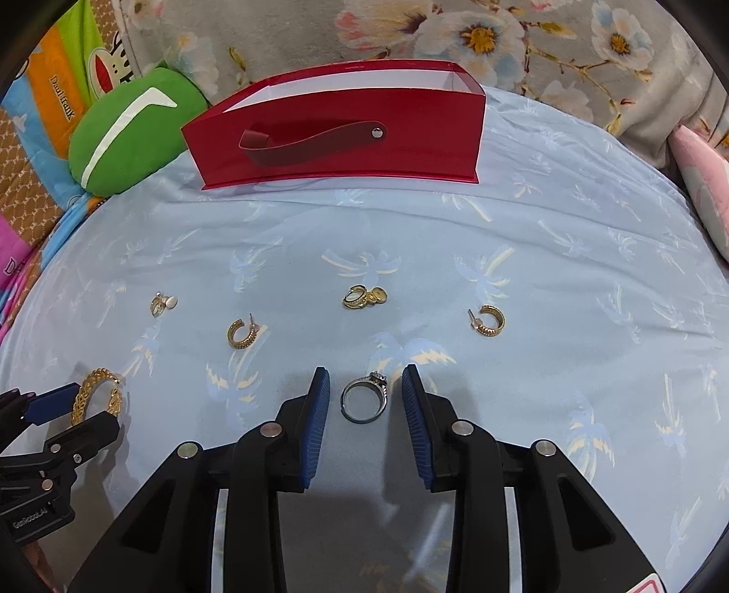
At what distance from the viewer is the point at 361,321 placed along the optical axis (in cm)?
15.0

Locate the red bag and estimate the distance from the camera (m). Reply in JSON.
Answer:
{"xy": [337, 137], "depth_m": 0.220}

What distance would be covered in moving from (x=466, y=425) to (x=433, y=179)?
23.8 cm

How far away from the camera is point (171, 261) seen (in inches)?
7.95

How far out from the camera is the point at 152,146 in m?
0.386

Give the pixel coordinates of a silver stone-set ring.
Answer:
(365,402)

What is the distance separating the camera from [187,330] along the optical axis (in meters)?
0.154

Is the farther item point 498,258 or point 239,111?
point 239,111

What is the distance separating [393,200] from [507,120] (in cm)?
32.2

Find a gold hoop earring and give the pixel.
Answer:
[244, 333]

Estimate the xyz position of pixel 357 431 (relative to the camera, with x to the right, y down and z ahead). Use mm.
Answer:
(-4, 54, 114)

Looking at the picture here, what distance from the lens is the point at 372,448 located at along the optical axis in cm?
10.8

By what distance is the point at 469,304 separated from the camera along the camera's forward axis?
0.151 metres

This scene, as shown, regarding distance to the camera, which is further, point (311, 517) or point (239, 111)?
point (239, 111)

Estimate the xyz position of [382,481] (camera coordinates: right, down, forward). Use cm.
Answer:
(0.6, 7.1, 9.9)

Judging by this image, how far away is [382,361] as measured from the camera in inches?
5.29

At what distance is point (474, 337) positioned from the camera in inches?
5.43

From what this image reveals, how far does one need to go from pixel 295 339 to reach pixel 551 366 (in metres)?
0.136

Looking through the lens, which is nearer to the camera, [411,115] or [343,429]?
[343,429]

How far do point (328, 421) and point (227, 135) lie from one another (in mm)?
291
